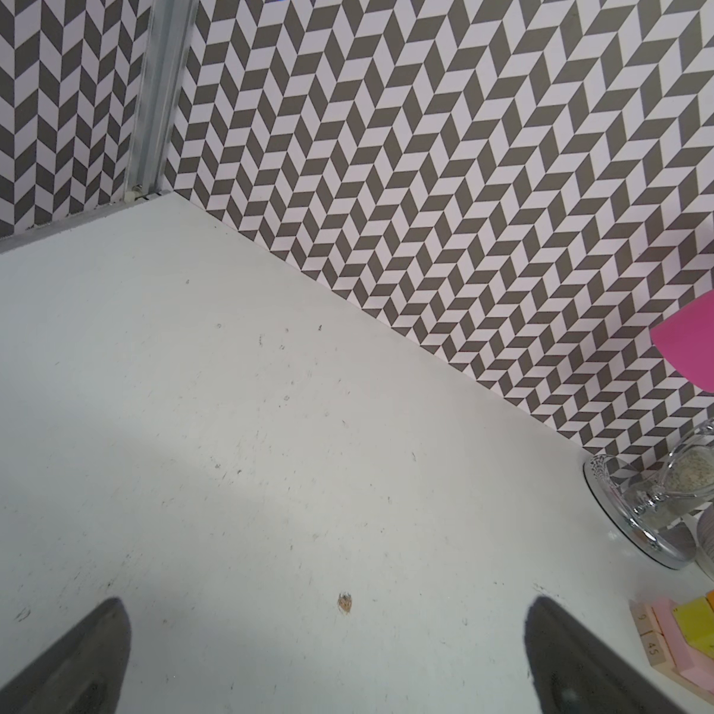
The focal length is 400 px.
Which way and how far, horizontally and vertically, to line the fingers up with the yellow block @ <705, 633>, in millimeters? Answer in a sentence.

In the wrist camera view, aligning the jaws with the yellow block @ <705, 633> takes a move of 321 mm to the right and 227 mm down.

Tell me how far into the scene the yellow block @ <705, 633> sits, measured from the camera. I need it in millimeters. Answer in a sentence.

The range from the camera to the yellow block @ <705, 633> is 330 mm.

